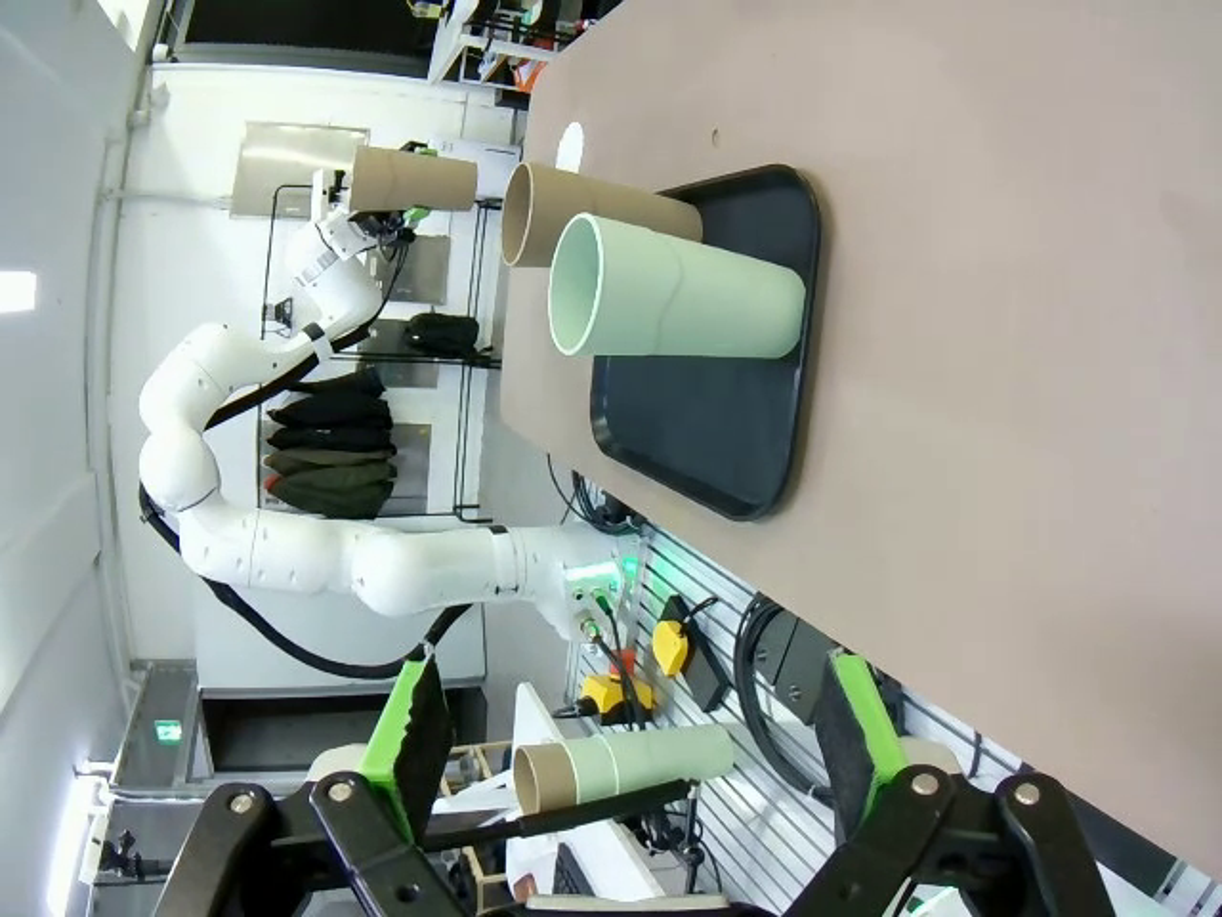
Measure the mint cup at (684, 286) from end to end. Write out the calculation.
True span: about 17.1 cm
Opposite edges: (550, 284), (804, 289)
Apparent span = sqrt((804 - 550)^2 + (289 - 284)^2) = 254 px
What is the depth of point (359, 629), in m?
4.314
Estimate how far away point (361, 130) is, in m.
3.727
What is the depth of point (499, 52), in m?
2.665
